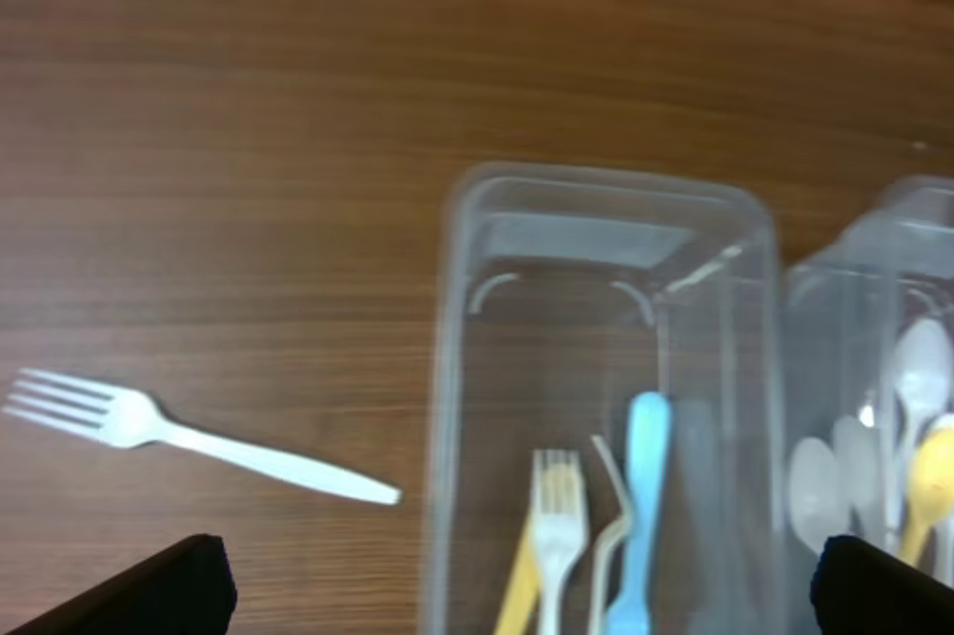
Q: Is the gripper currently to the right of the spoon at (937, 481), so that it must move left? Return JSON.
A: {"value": false}
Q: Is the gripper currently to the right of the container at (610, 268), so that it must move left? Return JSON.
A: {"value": false}
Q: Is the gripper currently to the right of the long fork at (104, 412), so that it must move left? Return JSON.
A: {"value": true}
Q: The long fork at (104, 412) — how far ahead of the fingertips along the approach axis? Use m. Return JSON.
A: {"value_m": 0.180}
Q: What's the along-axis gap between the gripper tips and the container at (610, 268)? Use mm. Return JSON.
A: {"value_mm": 260}
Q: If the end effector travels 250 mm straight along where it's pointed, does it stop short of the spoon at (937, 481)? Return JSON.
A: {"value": false}
